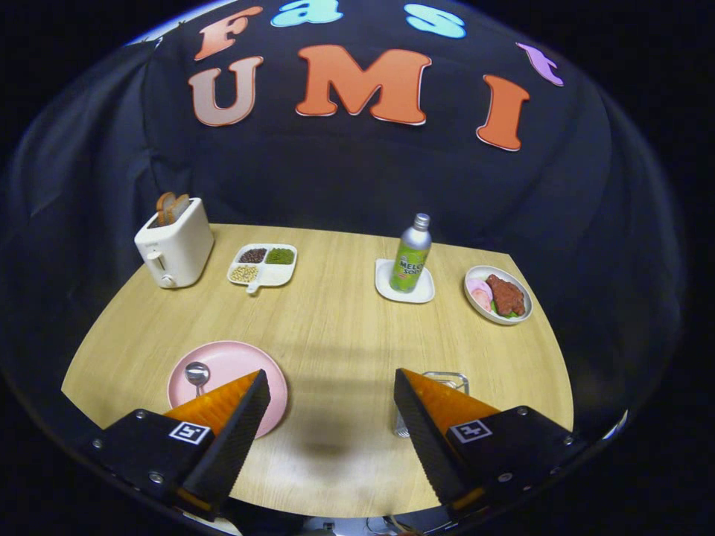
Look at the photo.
- What is the distance between the camera and the white toaster @ (x=176, y=249)?
[a] 395mm [b] 554mm
- [a]
- Quick check: how far is the green soda bottle @ (x=411, y=256) from the spot at pixel (x=383, y=205)?
[a] 156mm [b] 335mm
- [b]
- So which is further, the pink plate @ (x=234, y=360) or the spot at pixel (x=431, y=195)?
[a] the spot at pixel (x=431, y=195) [b] the pink plate @ (x=234, y=360)
- [a]
- Compare the depth of the metal spoon @ (x=196, y=373) and the spot at pixel (x=215, y=220). Which is farther?
[a] the spot at pixel (x=215, y=220) [b] the metal spoon @ (x=196, y=373)
- [a]
- How far into the scene is the green soda bottle @ (x=411, y=256), counting from the camera?
[a] 226mm [b] 449mm
- [b]
- How far off is the spot at pixel (x=431, y=195) from the spot at pixel (x=432, y=427)?
[a] 1362mm [b] 708mm
- [b]
- Does the spot at pixel (x=432, y=427) or the spot at pixel (x=249, y=187) sit farther from the camera?
[a] the spot at pixel (x=249, y=187) [b] the spot at pixel (x=432, y=427)
- [a]
